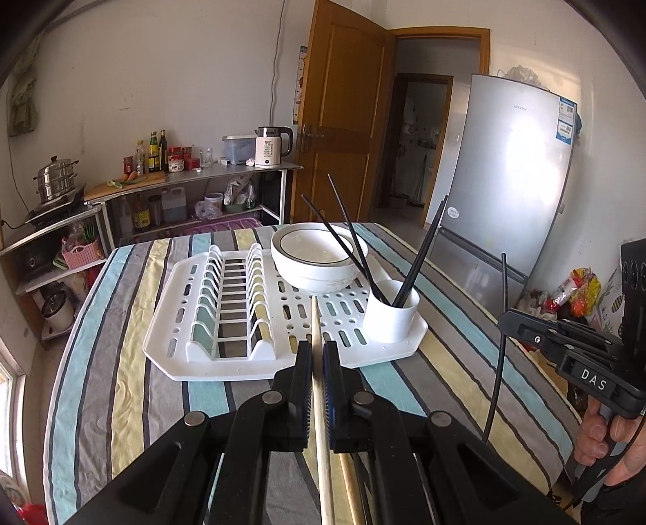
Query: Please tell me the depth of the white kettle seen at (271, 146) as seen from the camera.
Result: The white kettle seen at (271, 146) sits about 4.1 ft away.
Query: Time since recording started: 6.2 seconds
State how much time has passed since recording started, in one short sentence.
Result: 6.2 seconds have passed since recording started.
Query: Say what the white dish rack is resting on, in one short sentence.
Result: The white dish rack is resting on a striped cloth covering the table.
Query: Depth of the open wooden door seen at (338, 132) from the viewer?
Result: Maybe 5.1 ft.
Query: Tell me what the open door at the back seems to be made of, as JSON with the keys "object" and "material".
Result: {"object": "open door", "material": "wood"}
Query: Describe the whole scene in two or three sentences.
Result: A table with a striped cloth stands in a kitchen, holding a white dish rack with white bowls and a white cup of black chopsticks. Behind it are metal shelves with bottles, jars and a kettle, along with an open door and a silver fridge. Black gripper jaws reach in from the bottom edge, and a hand holds a black device at the right.
